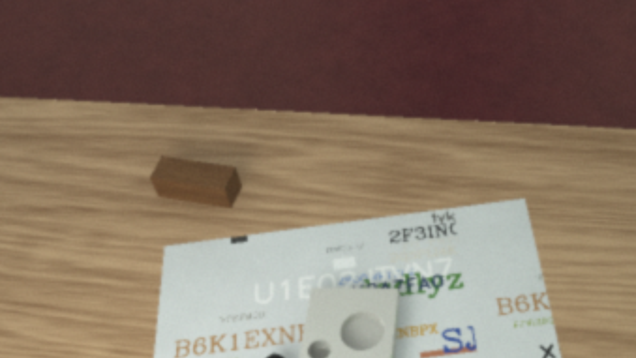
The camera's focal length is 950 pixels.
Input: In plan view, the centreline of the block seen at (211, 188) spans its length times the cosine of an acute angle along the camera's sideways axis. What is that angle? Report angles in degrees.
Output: around 18 deg
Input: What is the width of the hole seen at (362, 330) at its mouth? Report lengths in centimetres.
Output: around 5.0 cm
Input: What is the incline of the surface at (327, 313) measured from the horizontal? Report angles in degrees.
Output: around 0 deg
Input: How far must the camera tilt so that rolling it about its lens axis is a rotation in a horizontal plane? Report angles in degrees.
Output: around 41 deg
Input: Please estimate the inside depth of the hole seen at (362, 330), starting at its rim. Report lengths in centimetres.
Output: around 1.4 cm
